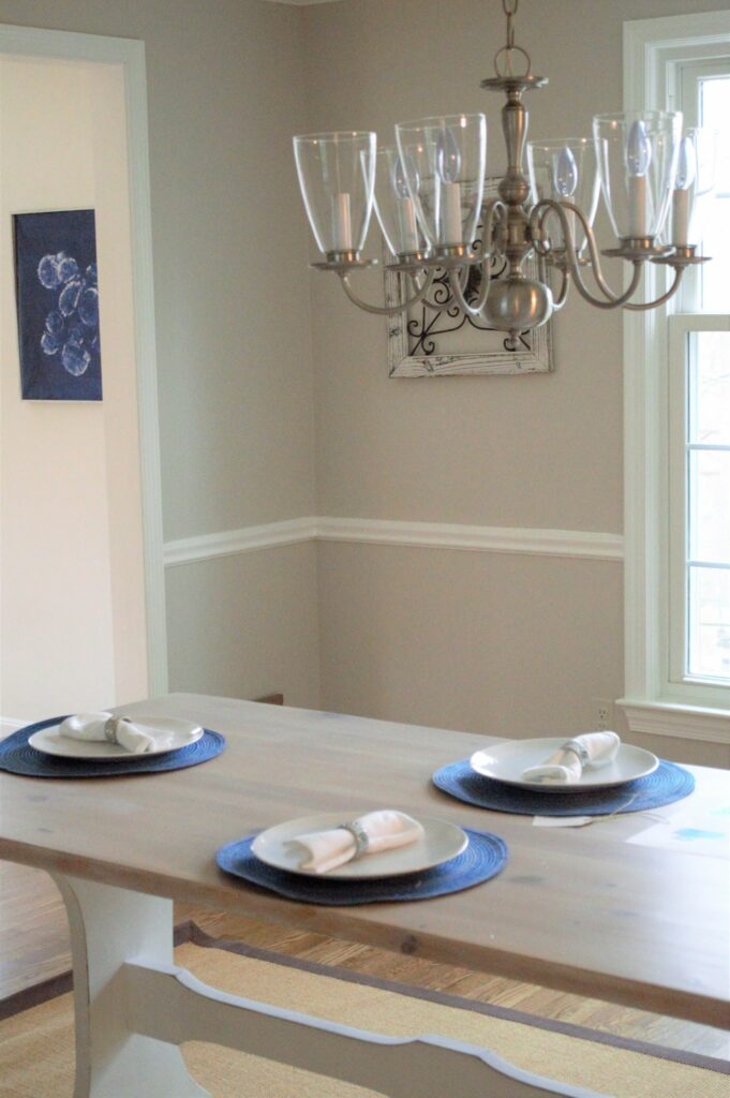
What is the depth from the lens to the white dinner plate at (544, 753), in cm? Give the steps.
Opposite edges: (470, 765), (659, 765)
Actual size parallel to the image plane ~ 29.5 cm
Apparent size = 659 - 470 = 189 px
Focal length ~ 1380 px
Distance from the camera = focal length * actual size / apparent size = 1380 * 29.5 / 189 = 215.4 cm
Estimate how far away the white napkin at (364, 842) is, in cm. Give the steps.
Opposite edges: (299, 864), (421, 825)
Actual size parallel to the image plane ~ 16.5 cm
Apparent size = sqrt((421 - 299)**2 + (864 - 825)**2) = 128 px
Distance from the camera = focal length * actual size / apparent size = 1380 * 16.5 / 128 = 177.9 cm
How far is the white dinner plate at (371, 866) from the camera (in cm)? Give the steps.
Opposite edges: (251, 845), (466, 845)
Actual size parallel to the image plane ~ 28.0 cm
Apparent size = 466 - 251 = 215 px
Distance from the camera = focal length * actual size / apparent size = 1380 * 28.0 / 215 = 179.7 cm
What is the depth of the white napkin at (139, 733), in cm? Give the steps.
Opposite edges: (61, 722), (193, 743)
Actual size parallel to the image plane ~ 22.7 cm
Apparent size = sqrt((193 - 61)**2 + (743 - 722)**2) = 134 px
Distance from the camera = focal length * actual size / apparent size = 1380 * 22.7 / 134 = 233.8 cm
